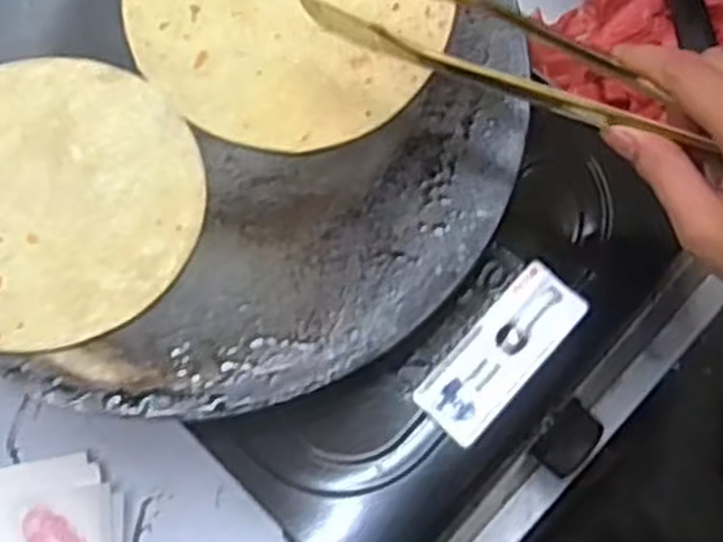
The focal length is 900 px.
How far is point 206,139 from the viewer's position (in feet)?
1.523

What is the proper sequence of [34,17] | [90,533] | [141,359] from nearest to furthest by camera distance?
[141,359] < [34,17] < [90,533]

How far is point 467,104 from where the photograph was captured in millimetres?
455

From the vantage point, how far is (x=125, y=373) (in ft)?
1.382

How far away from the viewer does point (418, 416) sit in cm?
46.0

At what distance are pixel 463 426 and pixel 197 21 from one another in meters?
0.254

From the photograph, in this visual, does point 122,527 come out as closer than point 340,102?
No

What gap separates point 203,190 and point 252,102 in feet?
0.176

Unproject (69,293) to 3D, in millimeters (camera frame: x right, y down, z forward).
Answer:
(-136, 9, 433)

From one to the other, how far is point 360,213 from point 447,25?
11.2 cm

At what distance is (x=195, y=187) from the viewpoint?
45.7cm

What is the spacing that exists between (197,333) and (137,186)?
0.084 m

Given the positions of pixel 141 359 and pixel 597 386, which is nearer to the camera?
pixel 141 359

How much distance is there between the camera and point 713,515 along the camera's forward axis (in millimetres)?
1606

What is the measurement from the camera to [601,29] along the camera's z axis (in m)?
0.553

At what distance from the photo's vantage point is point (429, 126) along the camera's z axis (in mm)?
455

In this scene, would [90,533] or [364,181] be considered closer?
[364,181]

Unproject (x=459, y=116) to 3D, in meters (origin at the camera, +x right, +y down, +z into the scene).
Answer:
(0.051, -0.080, 0.455)

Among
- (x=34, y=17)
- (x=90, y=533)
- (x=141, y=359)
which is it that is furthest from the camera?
(x=90, y=533)

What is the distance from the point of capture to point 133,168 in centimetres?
45.8

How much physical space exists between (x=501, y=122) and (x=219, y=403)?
0.194 metres

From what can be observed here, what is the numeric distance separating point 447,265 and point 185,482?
0.221 meters

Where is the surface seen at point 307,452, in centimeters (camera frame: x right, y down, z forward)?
(-2.6, 9.0, 46.0)
